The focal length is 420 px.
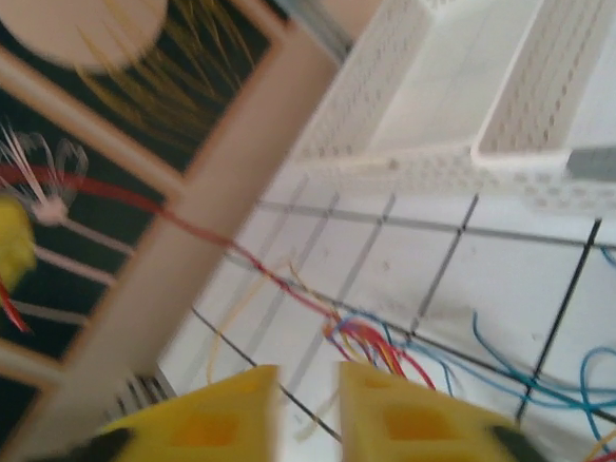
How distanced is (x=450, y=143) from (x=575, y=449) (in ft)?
0.652

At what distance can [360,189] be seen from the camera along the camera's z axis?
46.7cm

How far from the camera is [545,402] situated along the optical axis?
0.244m

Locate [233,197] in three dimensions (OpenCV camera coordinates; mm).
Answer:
(-135, -60, 754)

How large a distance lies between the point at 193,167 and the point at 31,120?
0.243 meters

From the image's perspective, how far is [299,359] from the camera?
1.371 ft

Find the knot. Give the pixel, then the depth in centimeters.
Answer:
(380, 343), 34.4 centimeters

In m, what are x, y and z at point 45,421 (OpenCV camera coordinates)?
(-0.402, 0.292, 0.625)

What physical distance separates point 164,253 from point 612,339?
0.619 metres

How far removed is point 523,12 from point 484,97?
0.119 m

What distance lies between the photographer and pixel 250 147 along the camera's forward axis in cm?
76.5

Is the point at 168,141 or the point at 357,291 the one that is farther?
the point at 168,141

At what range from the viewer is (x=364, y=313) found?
15.25 inches

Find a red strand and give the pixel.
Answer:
(267, 271)

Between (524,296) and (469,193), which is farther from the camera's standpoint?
(469,193)

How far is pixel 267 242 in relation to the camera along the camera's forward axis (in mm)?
601

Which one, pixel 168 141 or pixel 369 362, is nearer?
pixel 369 362

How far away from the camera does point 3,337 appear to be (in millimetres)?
586

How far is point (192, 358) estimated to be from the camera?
0.575 metres
